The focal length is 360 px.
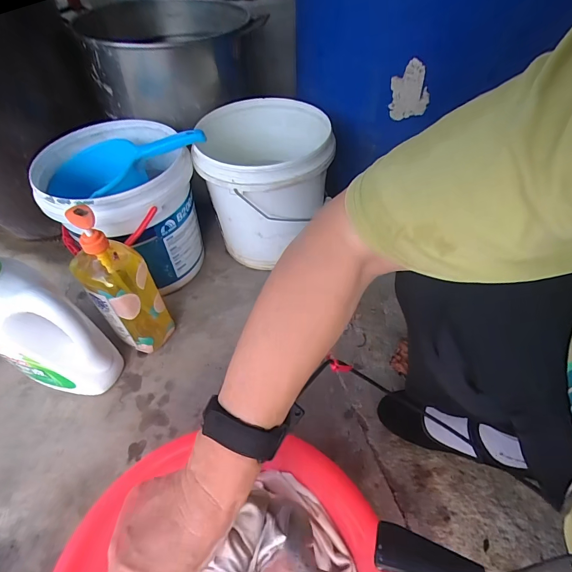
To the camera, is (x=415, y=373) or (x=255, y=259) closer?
(x=415, y=373)

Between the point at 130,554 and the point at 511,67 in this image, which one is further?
the point at 511,67

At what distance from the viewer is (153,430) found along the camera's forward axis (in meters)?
0.590

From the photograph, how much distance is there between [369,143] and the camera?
76.4 centimetres

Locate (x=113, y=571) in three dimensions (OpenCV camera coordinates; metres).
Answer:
(-0.121, 0.201, 0.256)

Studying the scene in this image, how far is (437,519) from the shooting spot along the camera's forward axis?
506mm

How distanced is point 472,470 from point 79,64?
1032mm

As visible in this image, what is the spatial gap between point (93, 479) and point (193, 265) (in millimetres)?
422

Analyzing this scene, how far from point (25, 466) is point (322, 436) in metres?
0.468

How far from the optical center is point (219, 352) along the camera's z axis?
2.223ft

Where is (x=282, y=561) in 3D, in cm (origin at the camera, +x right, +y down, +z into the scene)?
(-0.3, 20.5, 27.2)

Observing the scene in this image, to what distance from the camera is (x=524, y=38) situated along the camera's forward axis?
2.767 feet

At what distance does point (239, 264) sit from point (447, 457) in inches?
21.34

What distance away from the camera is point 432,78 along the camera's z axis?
75.8 centimetres

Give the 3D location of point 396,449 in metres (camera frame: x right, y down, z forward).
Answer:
(0.170, 0.251, 0.561)

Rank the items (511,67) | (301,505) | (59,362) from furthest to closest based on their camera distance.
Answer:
(511,67), (59,362), (301,505)

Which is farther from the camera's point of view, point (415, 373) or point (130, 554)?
point (415, 373)

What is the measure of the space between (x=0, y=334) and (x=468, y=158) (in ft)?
1.942

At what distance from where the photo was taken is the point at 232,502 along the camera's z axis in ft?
0.901

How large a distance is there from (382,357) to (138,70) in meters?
0.719

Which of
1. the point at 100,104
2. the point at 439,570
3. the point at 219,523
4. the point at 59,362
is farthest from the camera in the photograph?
the point at 100,104

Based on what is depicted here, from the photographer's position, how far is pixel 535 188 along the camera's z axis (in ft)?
0.568

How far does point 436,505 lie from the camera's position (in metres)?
0.515
